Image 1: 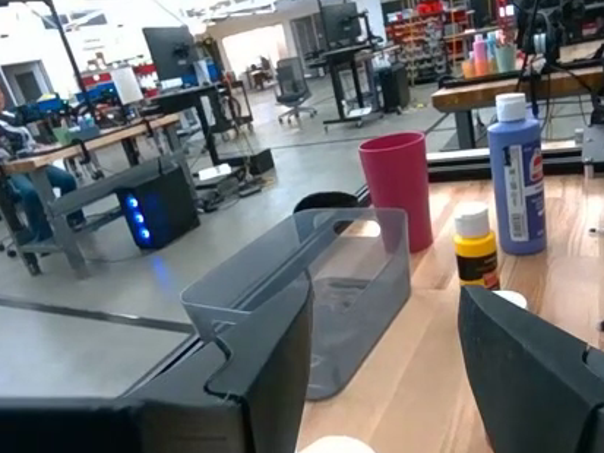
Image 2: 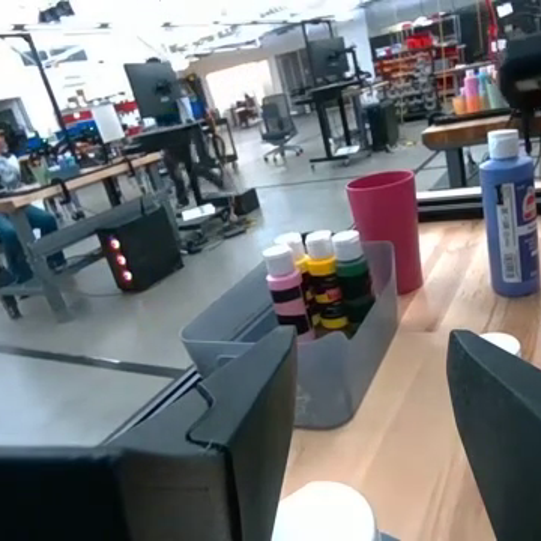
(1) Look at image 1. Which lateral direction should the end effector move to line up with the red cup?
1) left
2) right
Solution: 2) right
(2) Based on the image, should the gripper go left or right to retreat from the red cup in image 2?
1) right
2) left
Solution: 2) left
